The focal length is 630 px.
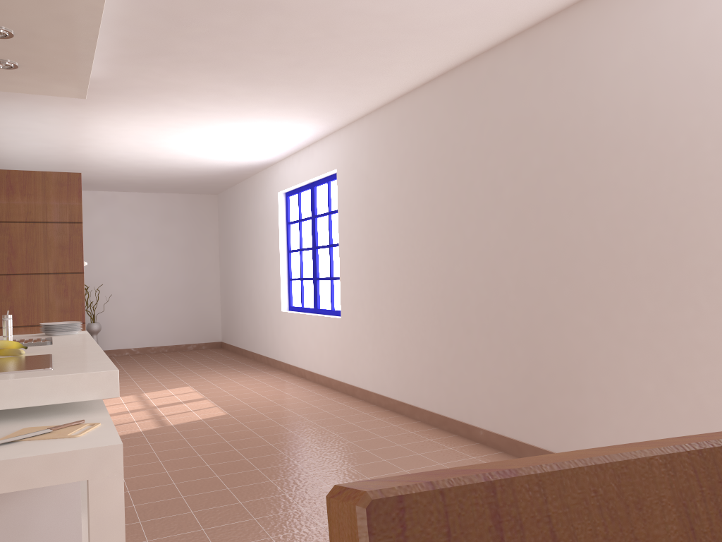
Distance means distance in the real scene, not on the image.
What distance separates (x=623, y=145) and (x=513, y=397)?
161cm

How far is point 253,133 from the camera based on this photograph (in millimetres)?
5952

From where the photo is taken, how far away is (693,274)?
271 centimetres

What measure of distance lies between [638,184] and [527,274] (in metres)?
0.89

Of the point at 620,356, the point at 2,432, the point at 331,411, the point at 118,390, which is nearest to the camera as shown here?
the point at 2,432

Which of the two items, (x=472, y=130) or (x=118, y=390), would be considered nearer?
(x=118, y=390)

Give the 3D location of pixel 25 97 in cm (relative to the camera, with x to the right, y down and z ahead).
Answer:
(-247, -128, 460)

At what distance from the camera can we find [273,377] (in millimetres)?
6974

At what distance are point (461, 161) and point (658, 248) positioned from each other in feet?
5.34

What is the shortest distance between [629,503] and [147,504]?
11.0 feet

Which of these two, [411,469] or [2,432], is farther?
[411,469]

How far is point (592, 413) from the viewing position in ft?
10.6

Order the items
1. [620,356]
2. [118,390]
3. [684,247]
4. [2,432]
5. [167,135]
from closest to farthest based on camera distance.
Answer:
[2,432] → [118,390] → [684,247] → [620,356] → [167,135]

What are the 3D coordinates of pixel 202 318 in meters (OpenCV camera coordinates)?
(-2.56, 0.77, 10.07)

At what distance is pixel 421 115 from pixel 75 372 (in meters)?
3.20

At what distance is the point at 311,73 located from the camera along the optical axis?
425 cm

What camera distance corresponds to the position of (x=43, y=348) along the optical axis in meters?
3.09

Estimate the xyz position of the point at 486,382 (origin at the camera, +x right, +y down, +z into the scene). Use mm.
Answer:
(804, 713, 4015)

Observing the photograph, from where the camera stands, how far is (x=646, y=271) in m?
2.92

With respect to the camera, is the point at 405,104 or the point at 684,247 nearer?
the point at 684,247

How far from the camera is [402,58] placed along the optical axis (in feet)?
13.2

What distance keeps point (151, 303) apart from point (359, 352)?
5210 millimetres

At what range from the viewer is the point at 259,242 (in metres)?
8.24
